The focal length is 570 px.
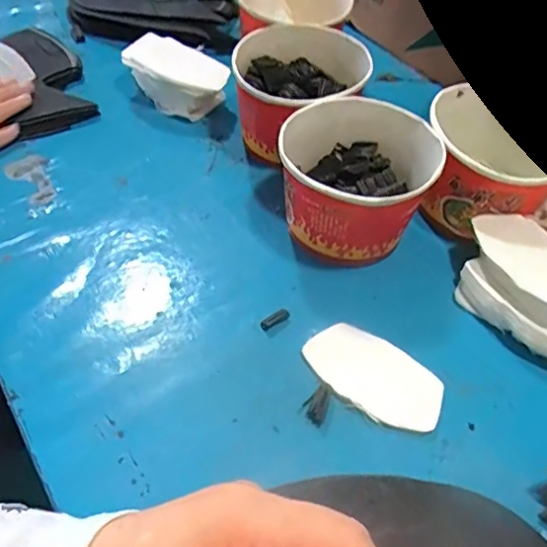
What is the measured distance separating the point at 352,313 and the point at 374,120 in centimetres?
16.3

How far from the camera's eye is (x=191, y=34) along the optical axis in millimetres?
631

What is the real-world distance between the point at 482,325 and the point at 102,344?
27.6cm

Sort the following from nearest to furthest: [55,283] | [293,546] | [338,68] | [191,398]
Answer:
[293,546]
[191,398]
[55,283]
[338,68]

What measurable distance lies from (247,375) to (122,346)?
0.287 feet

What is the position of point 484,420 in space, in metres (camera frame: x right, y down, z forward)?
(0.140, 0.097, 0.375)

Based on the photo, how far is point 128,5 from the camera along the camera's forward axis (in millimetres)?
655

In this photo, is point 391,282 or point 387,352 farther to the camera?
point 391,282

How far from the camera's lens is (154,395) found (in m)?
0.367

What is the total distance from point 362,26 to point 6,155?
1.460 ft

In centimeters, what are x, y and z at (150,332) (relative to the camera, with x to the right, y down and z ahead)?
(-8.5, 4.1, 39.2)

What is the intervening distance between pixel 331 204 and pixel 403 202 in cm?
5.0

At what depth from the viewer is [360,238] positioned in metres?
0.420

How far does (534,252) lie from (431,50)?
1.041 feet

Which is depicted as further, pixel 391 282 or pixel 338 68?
pixel 338 68

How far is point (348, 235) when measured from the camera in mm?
417

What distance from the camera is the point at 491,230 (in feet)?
1.424

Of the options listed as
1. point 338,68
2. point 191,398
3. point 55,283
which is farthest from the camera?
point 338,68

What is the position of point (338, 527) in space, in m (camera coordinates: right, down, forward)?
(0.021, 0.084, 0.186)

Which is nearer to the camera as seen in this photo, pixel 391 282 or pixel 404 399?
pixel 404 399

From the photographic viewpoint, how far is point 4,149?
49.6 cm

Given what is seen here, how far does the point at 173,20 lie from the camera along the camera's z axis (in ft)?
2.075

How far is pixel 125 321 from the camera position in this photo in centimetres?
39.8
